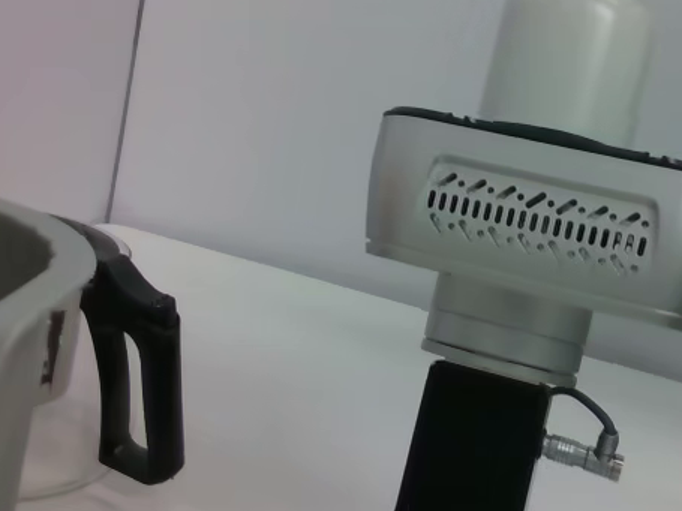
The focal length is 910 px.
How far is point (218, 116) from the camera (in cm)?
81.6
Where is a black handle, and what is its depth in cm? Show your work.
Position in the image: (129, 378)
Opposite edges: (116, 246), (154, 483)
Span in the image = √((154 - 116)² + (483 - 246)²) = 240 px
Real span ≈ 11.4 cm
Depth = focal length × real span / span in the image = 910 × 11.4 / 240 = 43.2 cm
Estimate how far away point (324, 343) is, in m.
0.699
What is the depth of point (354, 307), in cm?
79.1
